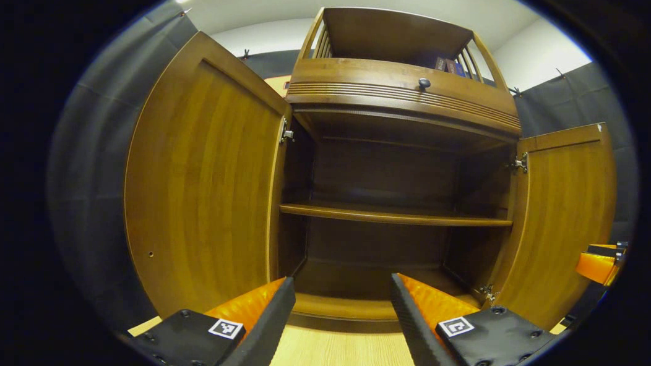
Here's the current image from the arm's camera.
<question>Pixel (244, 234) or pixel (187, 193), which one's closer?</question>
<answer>Pixel (187, 193).</answer>
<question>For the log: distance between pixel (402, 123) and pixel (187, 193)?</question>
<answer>Approximately 409 mm.</answer>
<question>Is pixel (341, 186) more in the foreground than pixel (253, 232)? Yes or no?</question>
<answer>No</answer>
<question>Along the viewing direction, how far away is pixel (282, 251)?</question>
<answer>Looks like 438 mm.</answer>
